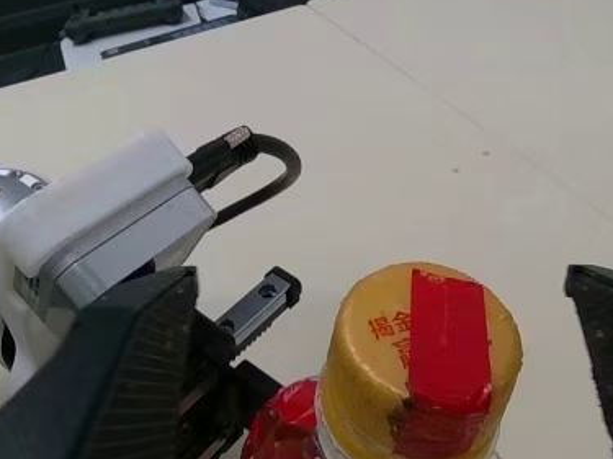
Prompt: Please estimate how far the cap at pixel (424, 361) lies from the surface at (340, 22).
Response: About 0.587 m.

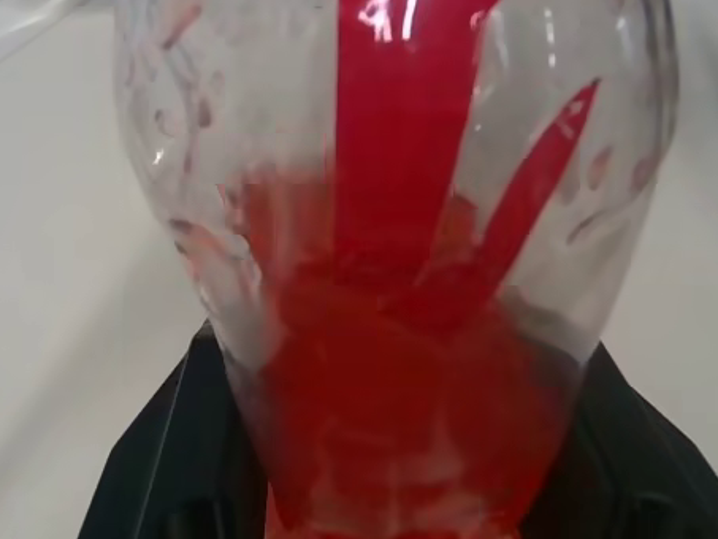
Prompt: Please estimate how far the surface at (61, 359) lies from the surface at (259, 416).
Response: About 0.126 m.

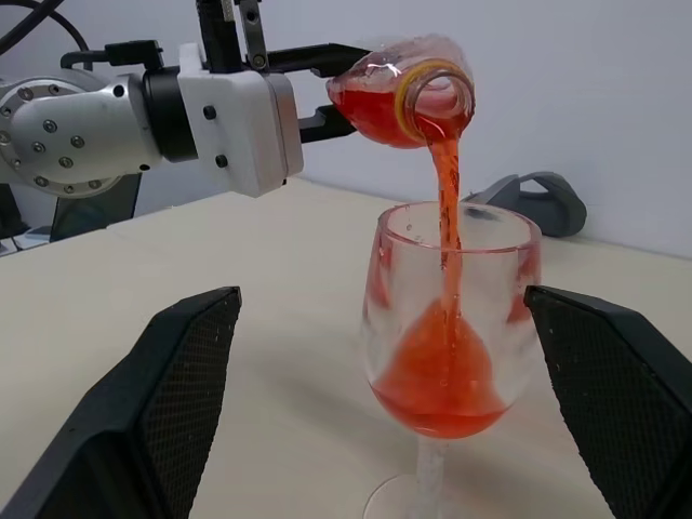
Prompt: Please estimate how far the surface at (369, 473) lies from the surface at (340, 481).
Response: About 0.019 m.

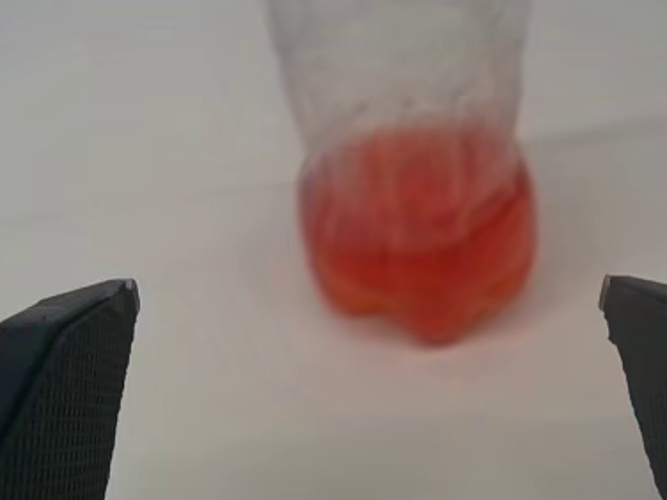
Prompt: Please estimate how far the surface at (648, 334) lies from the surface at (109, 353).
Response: About 0.070 m.

